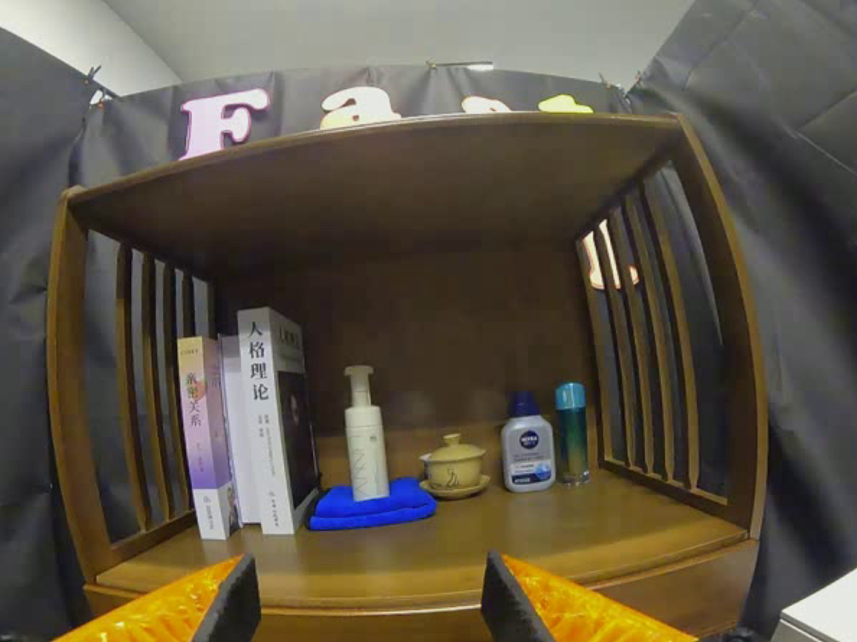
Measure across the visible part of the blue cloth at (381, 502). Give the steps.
True span ≈ 12.2 cm
Edge pixels: (314, 511), (432, 496)
Span in the image = √((432 − 314)² + (511 − 496)²) = 119 px
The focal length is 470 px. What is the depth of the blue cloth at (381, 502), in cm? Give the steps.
Depth = focal length × true span / span in the image = 470 × 12.2 / 119 = 48.2 cm
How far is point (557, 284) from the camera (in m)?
0.629
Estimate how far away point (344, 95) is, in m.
1.310
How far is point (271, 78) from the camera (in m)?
1.315
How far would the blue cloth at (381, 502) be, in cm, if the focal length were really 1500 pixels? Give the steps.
Depth = focal length × true span / span in the image = 1500 × 12.2 / 119 = 153.8 cm
